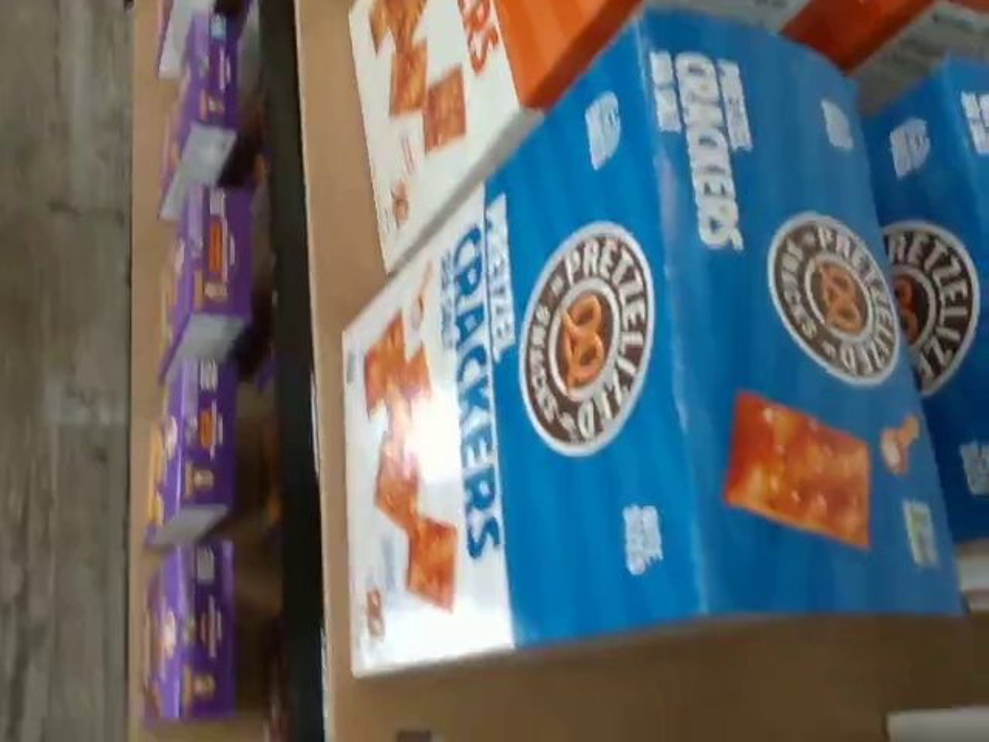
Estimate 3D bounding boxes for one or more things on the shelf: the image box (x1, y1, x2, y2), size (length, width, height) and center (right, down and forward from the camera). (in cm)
1. blue pretzel cracker box: [343, 9, 960, 676]; [14.0, 6.9, 22.0]; [1.7, 2.1, 29.5] cm

